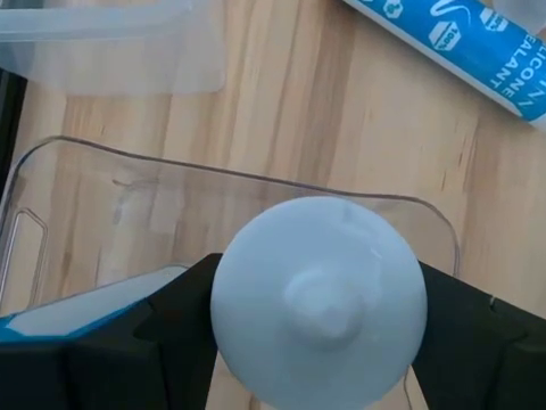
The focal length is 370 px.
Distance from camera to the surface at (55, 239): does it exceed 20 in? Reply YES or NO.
NO
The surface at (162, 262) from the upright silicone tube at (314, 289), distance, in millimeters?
256
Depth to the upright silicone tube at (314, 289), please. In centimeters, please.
7
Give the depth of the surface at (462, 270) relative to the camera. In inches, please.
12
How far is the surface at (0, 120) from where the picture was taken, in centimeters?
31
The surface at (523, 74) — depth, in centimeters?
25
